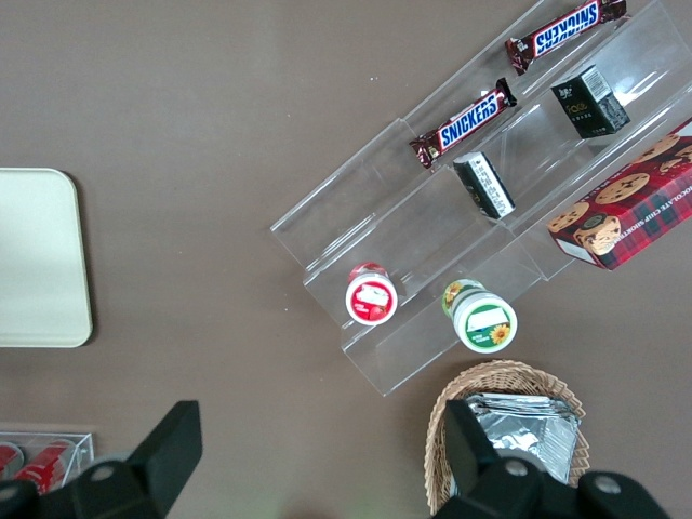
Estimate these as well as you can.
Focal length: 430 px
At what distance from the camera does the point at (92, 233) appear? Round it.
60 centimeters

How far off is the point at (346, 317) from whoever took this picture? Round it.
56 centimeters

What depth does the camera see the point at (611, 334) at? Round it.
64 centimeters

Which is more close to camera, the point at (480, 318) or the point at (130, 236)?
the point at (480, 318)

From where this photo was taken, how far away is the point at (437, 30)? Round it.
55 centimeters

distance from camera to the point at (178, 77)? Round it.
56 centimeters

